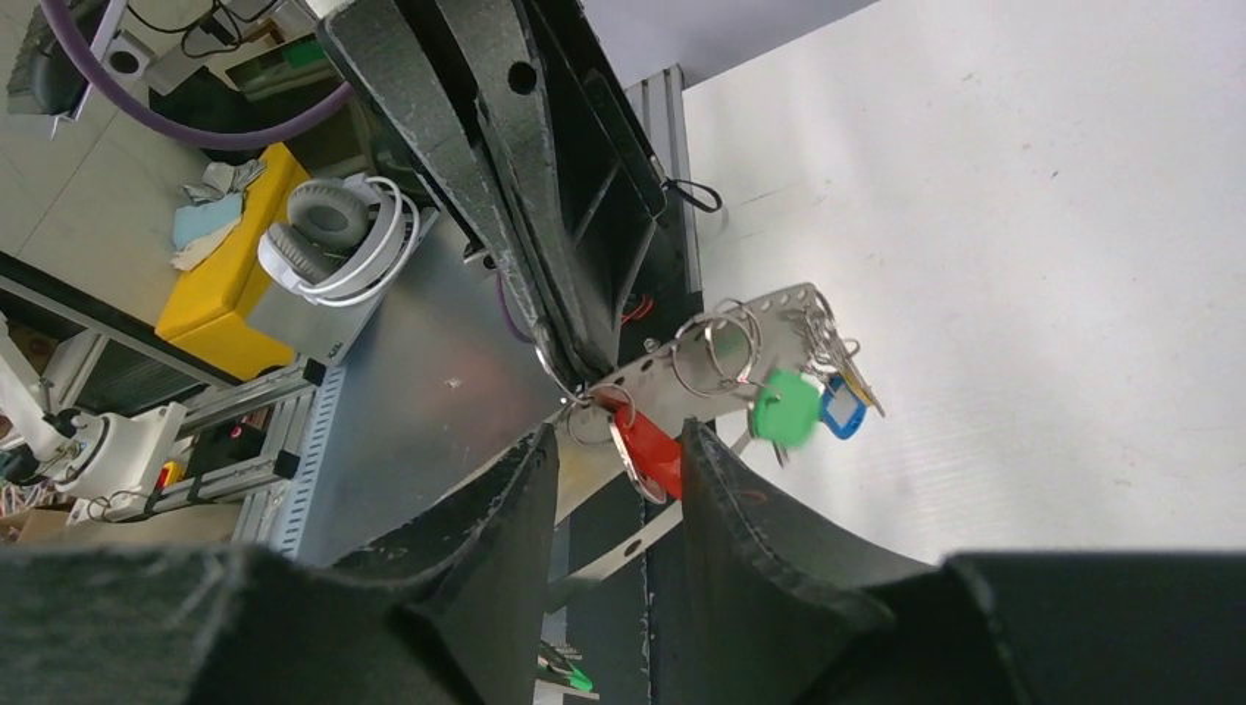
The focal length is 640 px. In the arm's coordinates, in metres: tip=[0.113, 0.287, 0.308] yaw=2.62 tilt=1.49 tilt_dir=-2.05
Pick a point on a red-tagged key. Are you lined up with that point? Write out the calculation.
Red-tagged key: pixel (656, 451)
Spot straight below the gripper: (633, 445)
Offset right in the image ≈ 0.005 m
Offset up in the image ≈ -0.001 m
Image right, in the arm's axes = (cos(yaw), sin(yaw)) = (cos(2.62), sin(2.62)) = (-0.867, 0.498)
Image up, in the arm's axes = (-sin(yaw), cos(yaw)) = (-0.498, -0.867)
Move = offset right · image right + offset up · image up = 0.005 · (-0.867, 0.498) + (-0.001) · (-0.498, -0.867) = (-0.004, 0.003) m
Goal = tip + move = (0.113, 0.287) + (-0.004, 0.003) = (0.109, 0.290) m
Length of the move = √((-0.004)² + 0.003²) = 0.005 m
Lined up (within 0.02 m)? 0.005 < 0.02, so yes
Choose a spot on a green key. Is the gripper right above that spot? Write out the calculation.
Green key: pixel (785, 407)
Spot straight below the gripper: (633, 445)
Offset right in the image ≈ 0.032 m
Offset up in the image ≈ 0.017 m
Image right, in the arm's axes = (cos(yaw), sin(yaw)) = (cos(2.62), sin(2.62)) = (-0.867, 0.498)
Image up, in the arm's axes = (-sin(yaw), cos(yaw)) = (-0.498, -0.867)
Move = offset right · image right + offset up · image up = 0.032 · (-0.867, 0.498) + 0.017 · (-0.498, -0.867) = (-0.036, 0.001) m
Goal = tip + move = (0.113, 0.287) + (-0.036, 0.001) = (0.077, 0.288) m
Length of the move = √((-0.036)² + 0.001²) = 0.036 m
Lined up (within 0.02 m)? 0.036 ≥ 0.02, so no
